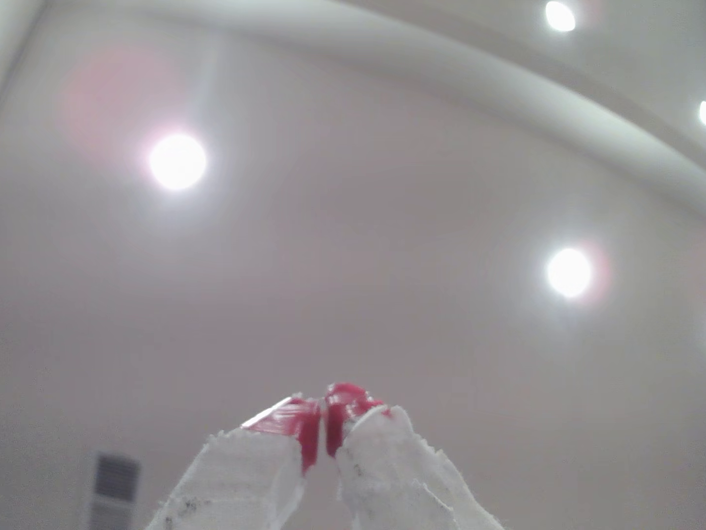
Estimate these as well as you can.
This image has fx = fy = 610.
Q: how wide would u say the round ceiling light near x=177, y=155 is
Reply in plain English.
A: A gripper closing on the round ceiling light near x=177, y=155 needs an opening of about 0.115 meters.
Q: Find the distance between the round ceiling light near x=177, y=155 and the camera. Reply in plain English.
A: The round ceiling light near x=177, y=155 has a depth from the camera of 1.183 meters.
